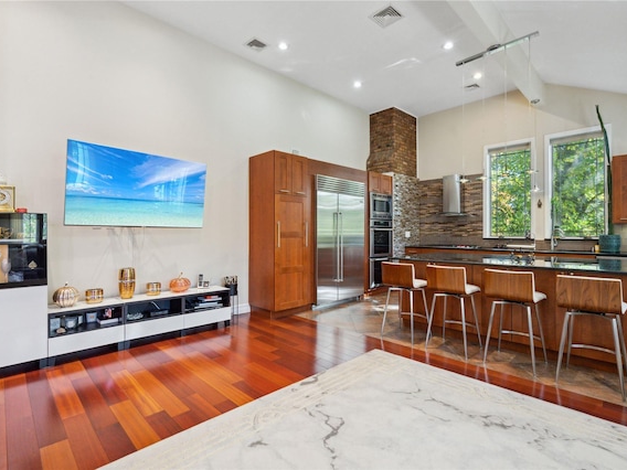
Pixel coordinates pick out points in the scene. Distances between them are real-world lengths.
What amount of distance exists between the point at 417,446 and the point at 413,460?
13cm

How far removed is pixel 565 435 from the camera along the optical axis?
190cm

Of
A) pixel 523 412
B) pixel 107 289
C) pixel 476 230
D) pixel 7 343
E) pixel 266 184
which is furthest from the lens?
pixel 476 230

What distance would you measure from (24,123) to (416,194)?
21.6 ft

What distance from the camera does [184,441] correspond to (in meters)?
1.90

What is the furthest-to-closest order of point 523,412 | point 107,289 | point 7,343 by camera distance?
point 107,289, point 7,343, point 523,412

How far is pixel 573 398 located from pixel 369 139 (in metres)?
5.98

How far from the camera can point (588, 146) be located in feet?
17.5

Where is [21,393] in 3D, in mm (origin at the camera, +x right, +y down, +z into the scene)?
(-2180, 1183, 2500)

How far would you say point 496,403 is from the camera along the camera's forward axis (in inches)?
89.5

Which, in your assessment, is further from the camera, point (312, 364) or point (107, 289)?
point (107, 289)

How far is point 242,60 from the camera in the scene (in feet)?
16.2

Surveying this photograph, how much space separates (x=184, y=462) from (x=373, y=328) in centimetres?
277

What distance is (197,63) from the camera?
175 inches

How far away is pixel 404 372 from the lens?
281 cm

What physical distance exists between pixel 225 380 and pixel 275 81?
4589 mm

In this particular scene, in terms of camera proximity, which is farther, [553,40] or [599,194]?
[599,194]

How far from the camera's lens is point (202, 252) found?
4519 millimetres

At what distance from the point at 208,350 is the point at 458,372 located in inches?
94.8

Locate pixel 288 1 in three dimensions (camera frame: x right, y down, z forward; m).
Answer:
(-0.28, -2.63, 3.70)

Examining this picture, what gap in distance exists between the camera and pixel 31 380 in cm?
273

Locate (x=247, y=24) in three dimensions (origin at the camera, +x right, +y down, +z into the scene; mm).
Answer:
(-823, -2647, 4138)

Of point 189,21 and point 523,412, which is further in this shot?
point 189,21
